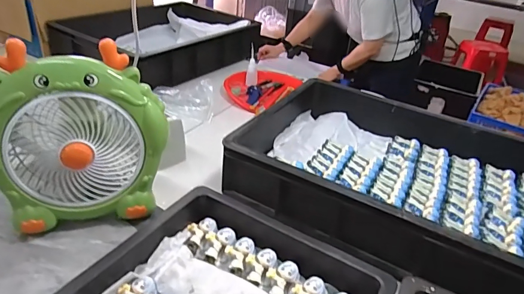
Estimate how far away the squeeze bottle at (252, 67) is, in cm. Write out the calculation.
Edges: (252, 42), (252, 85)
Actual size ≈ 13.5 cm
Size in pixels = 85 − 42 = 43 px
Focal length ≈ 370 px
Distance from the camera = focal length × actual size ÷ size in pixels = 370 × 13.5 ÷ 43 = 116.2 cm
